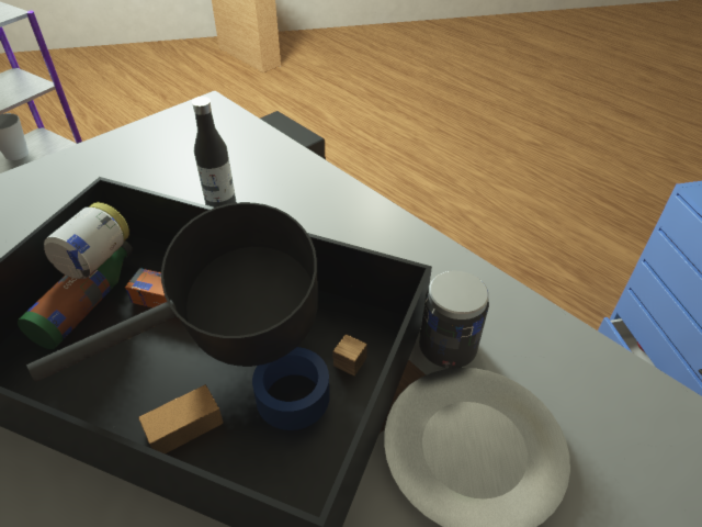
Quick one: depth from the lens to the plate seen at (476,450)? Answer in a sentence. It's about 75.2 centimetres away.
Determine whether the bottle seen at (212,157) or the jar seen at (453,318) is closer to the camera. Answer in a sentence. The closer one is the jar.
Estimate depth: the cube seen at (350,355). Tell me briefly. 81.9 centimetres, roughly.
